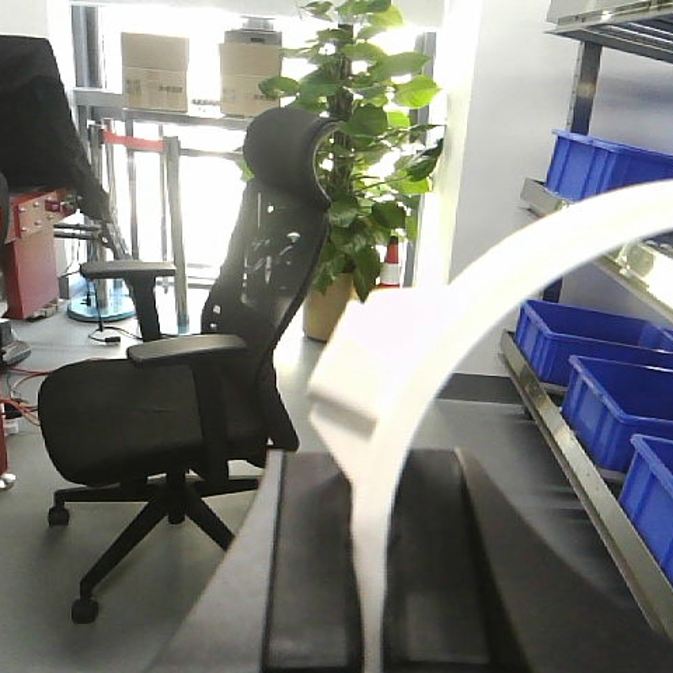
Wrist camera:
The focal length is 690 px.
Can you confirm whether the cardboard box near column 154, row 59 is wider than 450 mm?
No

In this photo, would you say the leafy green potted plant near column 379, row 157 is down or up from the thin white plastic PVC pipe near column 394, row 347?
up

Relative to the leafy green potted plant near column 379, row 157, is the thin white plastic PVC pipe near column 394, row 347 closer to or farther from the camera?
closer

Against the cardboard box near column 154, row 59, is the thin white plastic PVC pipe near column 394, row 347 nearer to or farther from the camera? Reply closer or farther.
closer

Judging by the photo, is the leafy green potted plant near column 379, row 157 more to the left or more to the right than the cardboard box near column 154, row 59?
right

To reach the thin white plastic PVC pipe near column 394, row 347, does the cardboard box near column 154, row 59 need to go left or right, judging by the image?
right

